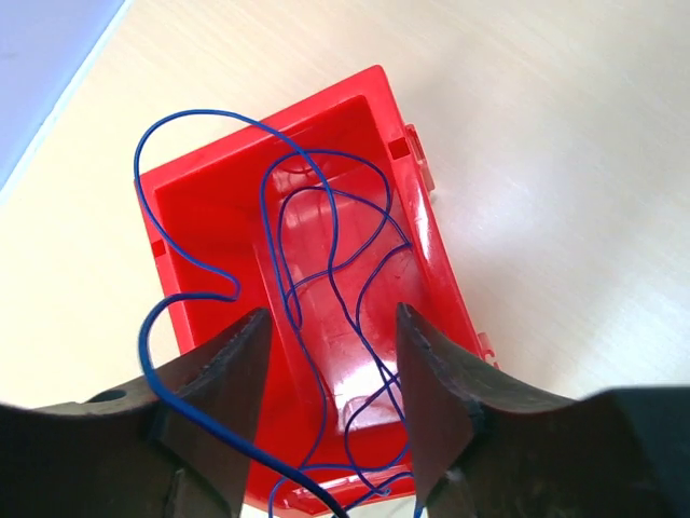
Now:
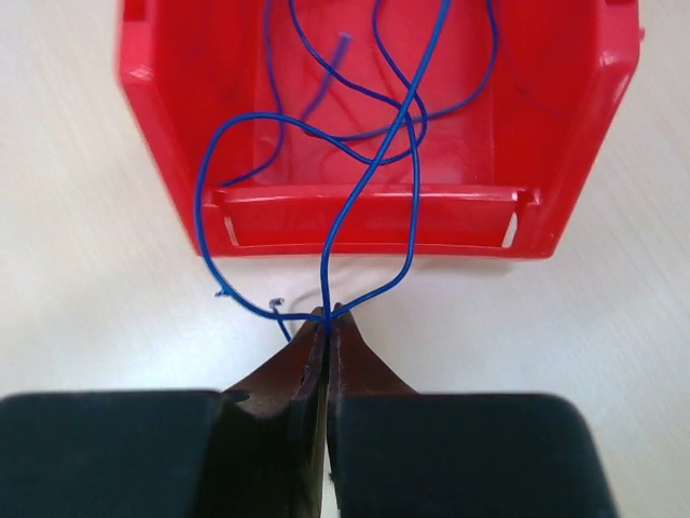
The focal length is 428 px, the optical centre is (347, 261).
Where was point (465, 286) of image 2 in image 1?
hidden
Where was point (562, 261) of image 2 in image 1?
hidden
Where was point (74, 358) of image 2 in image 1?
out of view
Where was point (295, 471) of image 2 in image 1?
on the gripper
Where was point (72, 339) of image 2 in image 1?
out of view
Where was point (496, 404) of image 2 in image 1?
on the gripper
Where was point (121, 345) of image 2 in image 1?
out of view
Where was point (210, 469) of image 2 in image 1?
on the gripper
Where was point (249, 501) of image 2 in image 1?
on the gripper
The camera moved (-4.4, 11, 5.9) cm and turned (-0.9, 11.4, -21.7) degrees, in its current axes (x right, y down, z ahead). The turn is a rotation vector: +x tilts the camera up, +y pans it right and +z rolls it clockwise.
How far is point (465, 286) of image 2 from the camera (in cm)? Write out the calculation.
Same point in image 1: hidden, so can't triangulate
Depth: about 17.1 cm
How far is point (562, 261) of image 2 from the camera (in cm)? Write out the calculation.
Same point in image 1: hidden, so can't triangulate
Depth: about 17.0 cm
